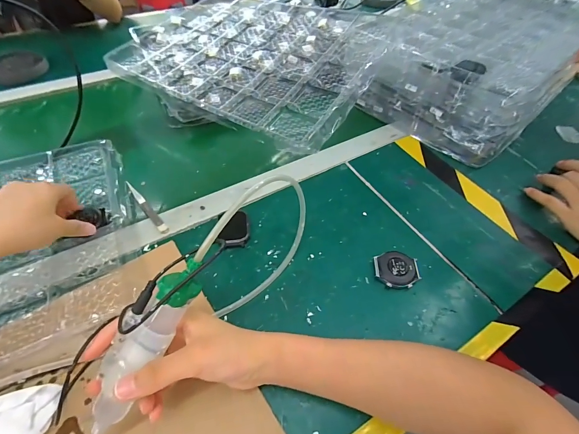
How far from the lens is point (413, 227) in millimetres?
395

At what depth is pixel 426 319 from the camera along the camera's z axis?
320 mm

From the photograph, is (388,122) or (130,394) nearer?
(130,394)

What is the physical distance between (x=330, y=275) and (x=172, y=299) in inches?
7.64

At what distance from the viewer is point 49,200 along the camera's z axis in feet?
0.99

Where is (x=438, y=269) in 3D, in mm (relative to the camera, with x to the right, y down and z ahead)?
(182, 63, 358)

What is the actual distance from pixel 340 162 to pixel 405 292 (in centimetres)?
22.1

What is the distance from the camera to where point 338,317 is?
32.3cm

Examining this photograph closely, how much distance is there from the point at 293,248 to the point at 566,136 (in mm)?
550

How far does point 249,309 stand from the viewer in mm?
326

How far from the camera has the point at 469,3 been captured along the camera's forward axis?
2.049ft

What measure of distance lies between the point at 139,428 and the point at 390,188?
0.40 meters

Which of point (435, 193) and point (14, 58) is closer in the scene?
point (435, 193)

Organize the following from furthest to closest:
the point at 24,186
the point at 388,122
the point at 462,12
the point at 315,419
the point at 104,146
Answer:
the point at 462,12 → the point at 388,122 → the point at 104,146 → the point at 24,186 → the point at 315,419

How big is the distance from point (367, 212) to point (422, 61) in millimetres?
270

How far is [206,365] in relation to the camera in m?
0.22

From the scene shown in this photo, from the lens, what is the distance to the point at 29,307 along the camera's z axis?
316 mm

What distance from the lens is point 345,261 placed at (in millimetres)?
364

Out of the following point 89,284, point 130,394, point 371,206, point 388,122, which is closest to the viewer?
point 130,394

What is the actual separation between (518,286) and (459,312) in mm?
89

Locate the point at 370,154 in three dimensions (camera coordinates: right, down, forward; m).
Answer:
(0.134, -0.103, 0.480)

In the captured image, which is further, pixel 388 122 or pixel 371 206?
pixel 388 122

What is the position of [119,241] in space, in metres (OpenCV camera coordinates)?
(-0.208, 0.029, 0.364)
